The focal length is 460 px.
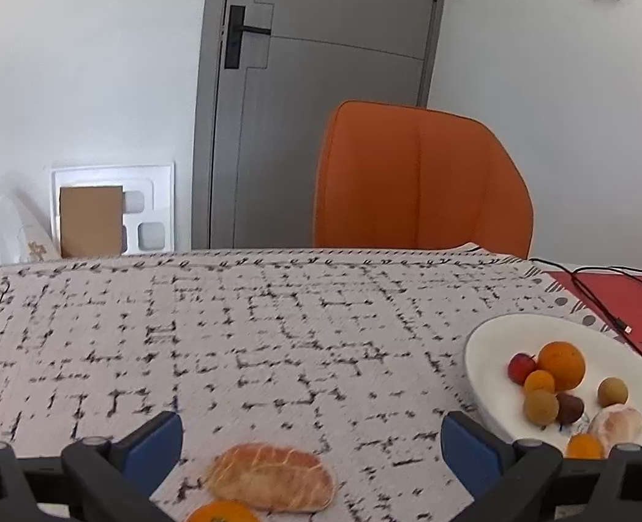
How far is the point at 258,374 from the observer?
1.005ft

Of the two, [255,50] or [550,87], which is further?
[255,50]

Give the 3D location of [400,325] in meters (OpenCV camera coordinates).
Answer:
(0.069, 0.055, 0.389)

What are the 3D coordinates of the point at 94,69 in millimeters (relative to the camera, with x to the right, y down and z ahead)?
(-760, -673, 1330)

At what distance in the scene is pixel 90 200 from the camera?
4.772 feet

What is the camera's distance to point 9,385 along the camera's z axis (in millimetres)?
256

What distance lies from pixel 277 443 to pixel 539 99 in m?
1.23

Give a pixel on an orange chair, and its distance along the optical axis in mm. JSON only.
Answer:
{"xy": [420, 182], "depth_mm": 835}

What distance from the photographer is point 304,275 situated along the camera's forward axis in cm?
45.7

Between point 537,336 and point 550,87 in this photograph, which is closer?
point 537,336

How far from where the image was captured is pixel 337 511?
0.705 feet

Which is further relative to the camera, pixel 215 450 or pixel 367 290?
pixel 367 290

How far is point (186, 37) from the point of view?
54.31 inches

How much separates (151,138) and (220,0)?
537 millimetres

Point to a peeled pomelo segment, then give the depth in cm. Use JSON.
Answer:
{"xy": [271, 478], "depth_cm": 21.5}

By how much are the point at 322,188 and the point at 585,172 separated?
0.73 meters

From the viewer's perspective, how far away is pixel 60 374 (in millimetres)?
275

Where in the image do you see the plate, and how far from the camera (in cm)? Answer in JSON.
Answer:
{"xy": [490, 366], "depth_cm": 31.7}

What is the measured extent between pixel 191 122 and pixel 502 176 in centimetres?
109.2

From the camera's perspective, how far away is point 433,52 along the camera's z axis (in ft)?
5.32
